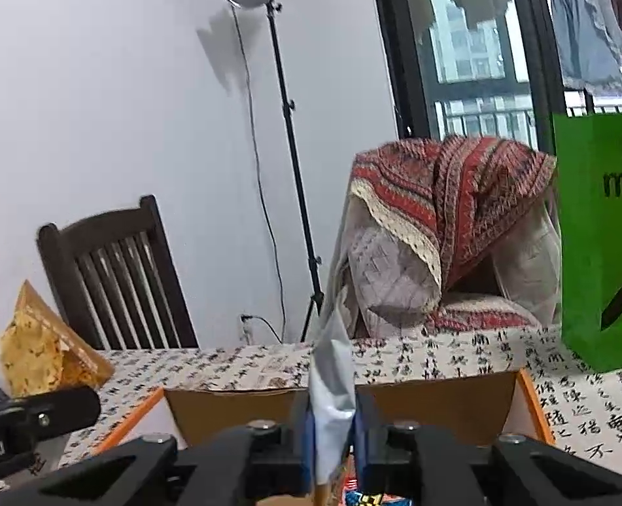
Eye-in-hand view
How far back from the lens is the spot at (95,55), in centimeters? ~108.8 centimeters
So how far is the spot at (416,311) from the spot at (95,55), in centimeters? ~100.4 centimeters
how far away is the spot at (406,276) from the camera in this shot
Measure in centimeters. ~106.4 centimeters
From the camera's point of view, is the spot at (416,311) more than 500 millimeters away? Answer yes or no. yes
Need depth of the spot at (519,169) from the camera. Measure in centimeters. ~103.1 centimeters
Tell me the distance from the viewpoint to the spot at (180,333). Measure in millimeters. ~1253 millimeters
